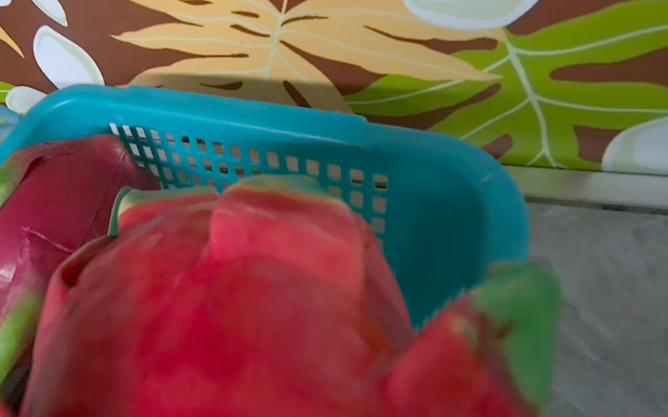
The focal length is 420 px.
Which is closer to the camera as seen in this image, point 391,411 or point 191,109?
point 391,411

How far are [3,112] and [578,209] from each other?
0.483m

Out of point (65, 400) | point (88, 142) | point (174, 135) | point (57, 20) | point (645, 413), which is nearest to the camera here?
point (65, 400)

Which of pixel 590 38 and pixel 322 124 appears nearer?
pixel 322 124

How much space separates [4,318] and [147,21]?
19.5 cm

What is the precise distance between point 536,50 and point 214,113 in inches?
6.81

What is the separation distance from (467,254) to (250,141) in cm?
10.5

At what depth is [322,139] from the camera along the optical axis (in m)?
0.197

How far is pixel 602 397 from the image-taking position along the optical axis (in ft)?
0.799

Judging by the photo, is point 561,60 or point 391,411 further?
point 561,60

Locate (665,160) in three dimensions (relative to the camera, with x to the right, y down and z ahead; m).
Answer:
(0.187, -0.030, 0.304)

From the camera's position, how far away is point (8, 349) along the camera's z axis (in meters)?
0.144

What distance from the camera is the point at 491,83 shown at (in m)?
0.271

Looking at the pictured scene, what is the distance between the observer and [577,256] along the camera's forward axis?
0.276 metres

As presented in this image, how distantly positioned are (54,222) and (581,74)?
0.910 ft

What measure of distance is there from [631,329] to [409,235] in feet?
0.396

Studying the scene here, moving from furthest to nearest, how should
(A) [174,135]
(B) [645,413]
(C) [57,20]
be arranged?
(C) [57,20]
(B) [645,413]
(A) [174,135]

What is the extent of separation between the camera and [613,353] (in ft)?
0.828

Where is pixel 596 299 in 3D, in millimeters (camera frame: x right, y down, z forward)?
(128, 41, 265)

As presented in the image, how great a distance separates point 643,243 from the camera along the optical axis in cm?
27.8

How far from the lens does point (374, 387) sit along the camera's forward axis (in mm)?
69

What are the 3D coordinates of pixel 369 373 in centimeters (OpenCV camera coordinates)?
(0.4, 2.3, 7.1)

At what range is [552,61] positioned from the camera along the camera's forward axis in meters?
0.254
